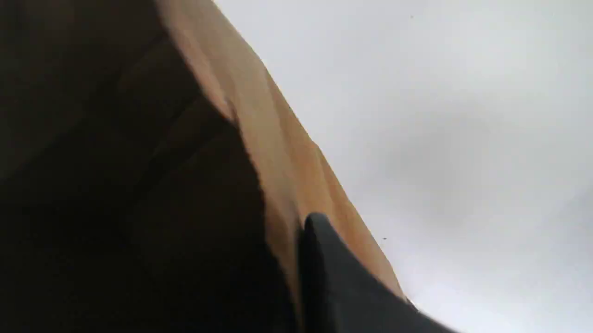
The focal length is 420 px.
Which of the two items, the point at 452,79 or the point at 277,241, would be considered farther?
the point at 452,79

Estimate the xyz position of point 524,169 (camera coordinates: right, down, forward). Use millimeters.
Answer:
(172, 21, 326)

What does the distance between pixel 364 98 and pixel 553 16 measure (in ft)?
0.549

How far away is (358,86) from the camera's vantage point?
0.368 meters

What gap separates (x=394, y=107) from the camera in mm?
357

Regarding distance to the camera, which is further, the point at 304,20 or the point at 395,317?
the point at 304,20

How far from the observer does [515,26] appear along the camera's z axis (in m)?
0.354

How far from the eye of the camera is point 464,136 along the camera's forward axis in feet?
1.116

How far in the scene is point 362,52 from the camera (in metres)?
0.375

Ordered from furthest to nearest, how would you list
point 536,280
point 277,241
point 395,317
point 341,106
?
point 341,106 > point 536,280 > point 277,241 > point 395,317

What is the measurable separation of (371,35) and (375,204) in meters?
0.150

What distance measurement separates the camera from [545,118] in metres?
0.332

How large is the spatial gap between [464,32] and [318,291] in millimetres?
336

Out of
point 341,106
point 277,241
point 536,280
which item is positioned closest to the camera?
point 277,241

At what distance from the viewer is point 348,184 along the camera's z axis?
0.349 metres

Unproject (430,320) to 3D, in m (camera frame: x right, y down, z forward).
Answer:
(0.020, 0.027, 0.064)

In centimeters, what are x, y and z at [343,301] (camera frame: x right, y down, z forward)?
(0.7, 2.7, 7.1)

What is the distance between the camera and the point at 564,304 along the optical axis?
0.299 meters

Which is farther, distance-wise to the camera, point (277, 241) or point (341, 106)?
point (341, 106)

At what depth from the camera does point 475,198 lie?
32.8 cm

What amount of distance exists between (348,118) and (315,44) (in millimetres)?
78

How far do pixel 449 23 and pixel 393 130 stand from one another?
0.106 m

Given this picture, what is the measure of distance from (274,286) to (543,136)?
1.048 ft
